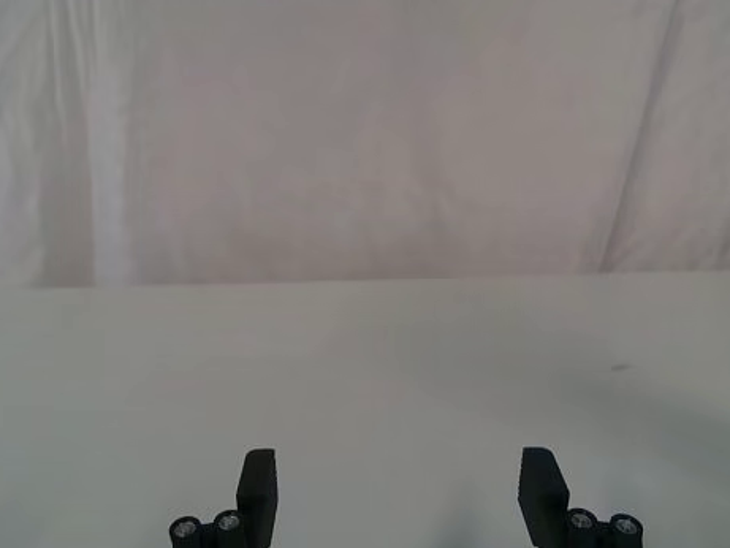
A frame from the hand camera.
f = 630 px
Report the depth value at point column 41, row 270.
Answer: Looks like 59 centimetres.
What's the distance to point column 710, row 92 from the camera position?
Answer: It's 59 centimetres away.
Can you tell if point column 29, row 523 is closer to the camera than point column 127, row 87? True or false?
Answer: true
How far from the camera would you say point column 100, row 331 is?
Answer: It's about 49 centimetres away.
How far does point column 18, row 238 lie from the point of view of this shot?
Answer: Roughly 57 centimetres from the viewpoint.
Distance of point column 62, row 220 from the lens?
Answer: Around 57 centimetres.
